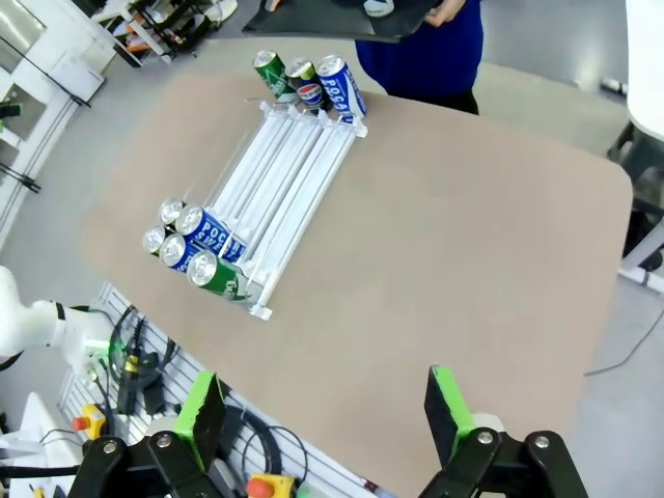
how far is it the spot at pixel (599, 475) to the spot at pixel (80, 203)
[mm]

Around 3568 mm

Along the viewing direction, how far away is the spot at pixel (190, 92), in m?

Around 0.913 m

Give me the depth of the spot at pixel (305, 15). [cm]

Around 65.6 cm

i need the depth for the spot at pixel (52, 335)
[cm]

Around 73.5 cm

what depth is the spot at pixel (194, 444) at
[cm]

Around 9.8 cm

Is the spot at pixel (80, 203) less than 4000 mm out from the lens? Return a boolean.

True

